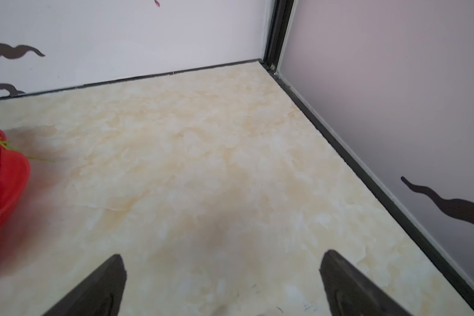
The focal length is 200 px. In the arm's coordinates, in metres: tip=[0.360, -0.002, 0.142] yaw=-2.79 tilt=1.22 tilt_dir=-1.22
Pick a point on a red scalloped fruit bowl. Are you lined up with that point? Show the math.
Red scalloped fruit bowl: pixel (12, 165)
Going straight down, the gripper lands at: (219, 308)
Error right in the image ~ -0.236 m
Error up in the image ~ 0.117 m
Image right, in the arm's axes = (cos(yaw), sin(yaw)) = (cos(-2.79), sin(-2.79)) = (-0.939, -0.344)
Image up, in the arm's axes = (-sin(yaw), cos(yaw)) = (0.344, -0.939)
Move = error right * image right + error up * image up = -0.236 * (-0.939, -0.344) + 0.117 * (0.344, -0.939) = (0.262, -0.029) m
New position = tip + move = (0.360, -0.002) + (0.262, -0.029) = (0.622, -0.031) m
Distance to move = sqrt(0.262**2 + (-0.029)**2) = 0.264 m
Lined up (within 0.02 m)? 0.264 >= 0.02, so no
